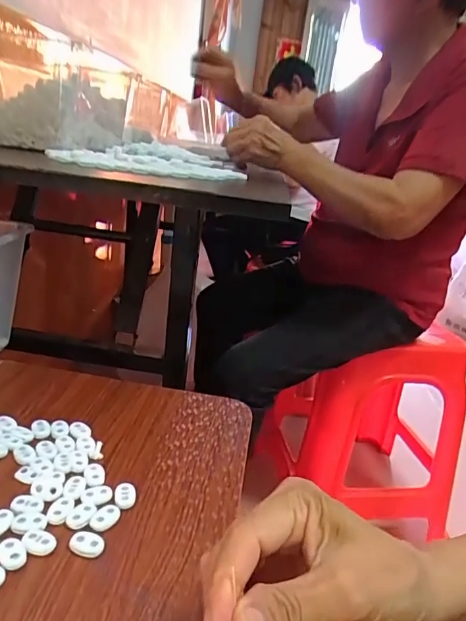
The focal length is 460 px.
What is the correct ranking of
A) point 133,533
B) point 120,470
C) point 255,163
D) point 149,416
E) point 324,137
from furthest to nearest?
1. point 324,137
2. point 255,163
3. point 149,416
4. point 120,470
5. point 133,533

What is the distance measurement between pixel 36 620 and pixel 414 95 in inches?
34.10

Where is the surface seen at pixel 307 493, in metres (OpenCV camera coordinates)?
(0.037, 0.090, 0.228)

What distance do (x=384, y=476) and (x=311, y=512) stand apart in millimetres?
1105

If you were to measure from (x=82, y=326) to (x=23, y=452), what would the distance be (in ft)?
4.881

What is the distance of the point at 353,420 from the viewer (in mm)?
914

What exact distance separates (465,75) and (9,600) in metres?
0.839

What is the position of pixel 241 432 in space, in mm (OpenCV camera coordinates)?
(9, 121, 459)

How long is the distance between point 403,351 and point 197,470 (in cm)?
60.8

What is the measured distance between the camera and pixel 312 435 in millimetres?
920

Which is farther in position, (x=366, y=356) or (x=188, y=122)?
(x=188, y=122)

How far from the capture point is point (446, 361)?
908mm

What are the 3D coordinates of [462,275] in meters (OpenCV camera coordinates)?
(1.056, -0.162, 2.127)

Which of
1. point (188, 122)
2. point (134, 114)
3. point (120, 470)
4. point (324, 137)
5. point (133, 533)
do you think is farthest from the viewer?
point (188, 122)

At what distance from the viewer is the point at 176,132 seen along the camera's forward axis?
2.477m

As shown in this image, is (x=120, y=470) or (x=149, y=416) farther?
(x=149, y=416)

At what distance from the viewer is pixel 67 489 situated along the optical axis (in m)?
0.347

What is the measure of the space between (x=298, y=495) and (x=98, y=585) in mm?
151

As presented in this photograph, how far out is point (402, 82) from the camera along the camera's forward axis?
77.7cm

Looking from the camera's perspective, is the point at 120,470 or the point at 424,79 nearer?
the point at 120,470

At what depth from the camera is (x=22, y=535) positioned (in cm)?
30.6

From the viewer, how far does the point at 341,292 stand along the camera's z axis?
863 millimetres

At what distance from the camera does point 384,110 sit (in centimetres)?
83.5
